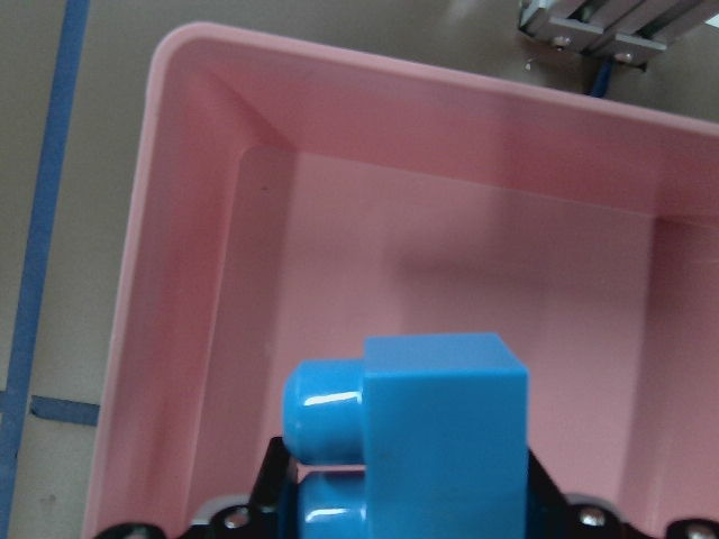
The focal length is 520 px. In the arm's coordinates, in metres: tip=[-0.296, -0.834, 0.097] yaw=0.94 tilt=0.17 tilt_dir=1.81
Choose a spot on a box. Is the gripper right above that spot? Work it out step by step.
Box: pixel (333, 197)
Spot straight below the gripper: (402, 458)
Gap right in the picture ≈ -0.016 m
Gap up in the picture ≈ 0.095 m
Picture right, in the arm's axes = (cos(yaw), sin(yaw)) = (cos(0.94), sin(0.94)) = (0.590, 0.808)
Picture up, in the arm's axes = (-sin(yaw), cos(yaw)) = (-0.808, 0.590)
Move = gap right × picture right + gap up × picture up = -0.016 × (0.590, 0.808) + 0.095 × (-0.808, 0.590) = (-0.086, 0.043) m
Target = tip + move = (-0.296, -0.834) + (-0.086, 0.043) = (-0.382, -0.791) m
Distance to move = √((-0.086)² + 0.043²) = 0.096 m
Lined up (within 0.02 m)? 0.096 ≥ 0.02, so no
